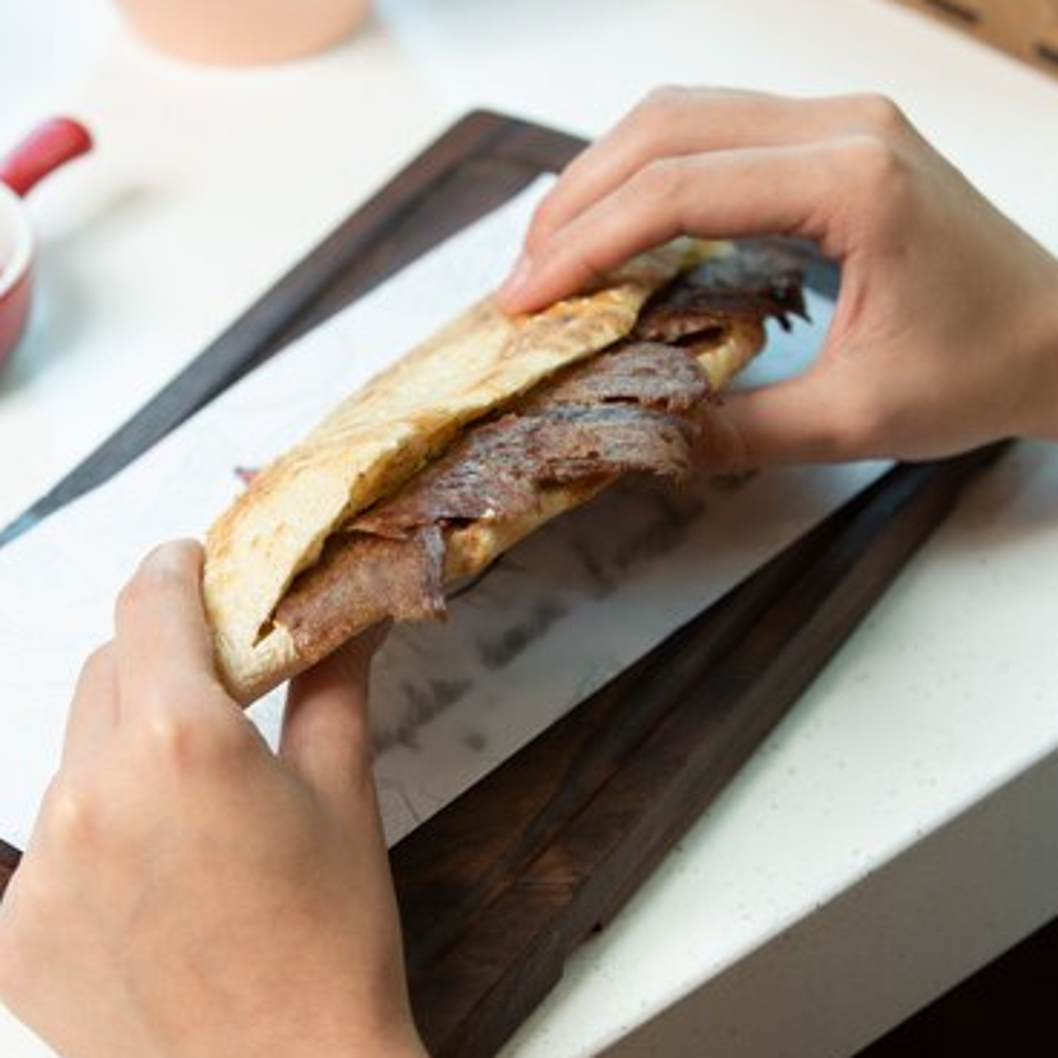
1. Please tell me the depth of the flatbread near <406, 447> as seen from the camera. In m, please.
approx. 1.068 metres
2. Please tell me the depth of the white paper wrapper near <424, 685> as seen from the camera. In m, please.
approx. 1.125 metres
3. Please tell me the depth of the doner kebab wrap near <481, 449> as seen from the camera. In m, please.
approx. 1.080 metres
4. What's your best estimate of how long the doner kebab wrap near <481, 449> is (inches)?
approx. 7.0 inches
